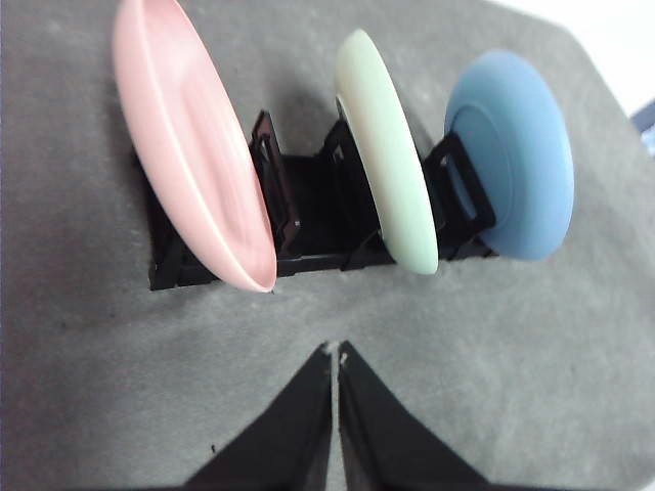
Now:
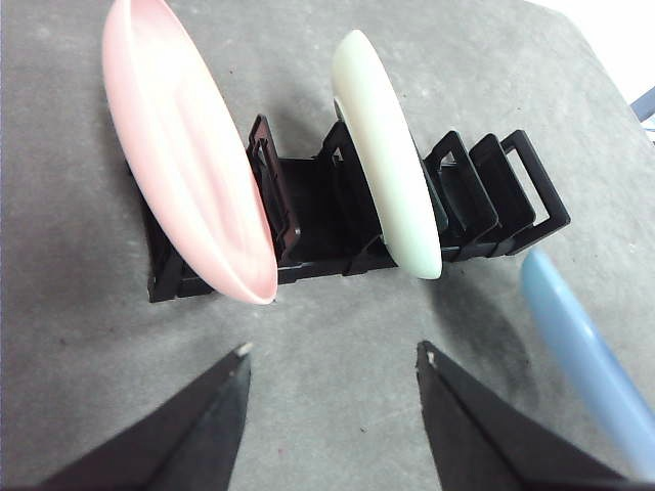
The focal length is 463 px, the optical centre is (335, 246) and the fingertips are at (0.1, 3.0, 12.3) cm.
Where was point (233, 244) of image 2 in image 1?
[235, 236]
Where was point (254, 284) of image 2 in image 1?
[255, 275]
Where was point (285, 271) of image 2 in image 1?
[284, 263]
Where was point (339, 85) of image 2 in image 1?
[341, 85]
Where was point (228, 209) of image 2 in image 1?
[230, 200]
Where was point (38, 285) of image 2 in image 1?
[41, 270]
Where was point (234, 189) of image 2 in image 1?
[236, 182]
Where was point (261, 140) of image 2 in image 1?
[264, 135]
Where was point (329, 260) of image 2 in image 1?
[327, 254]
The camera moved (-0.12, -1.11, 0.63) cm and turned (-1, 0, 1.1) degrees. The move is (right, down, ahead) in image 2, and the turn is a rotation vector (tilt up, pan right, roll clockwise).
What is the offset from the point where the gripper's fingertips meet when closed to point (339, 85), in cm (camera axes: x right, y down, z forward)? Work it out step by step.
In image 1: (341, 85)
Lens distortion: small
Without the rotation = (341, 85) rotated by (1, 0, -1.1) degrees = (338, 76)
Shift in y = 76 - 85 = -9 px, too small to triangulate
Depth by eye ≈ 31.1 cm
Right of the camera = (x - centre x) · depth / focal length = (339 - 335) · 31.1 / 463 = 0.3 cm
Down from the camera = (y - centre y) · depth / focal length = (85 - 246) · 31.1 / 463 = -10.8 cm
Offset = (right, down, depth) - fingertips = (0.3, -10.8, 31.1) - (0.1, 3.0, 12.3) = (0.2, -13.8, 18.8) cm
Between the fingers? no
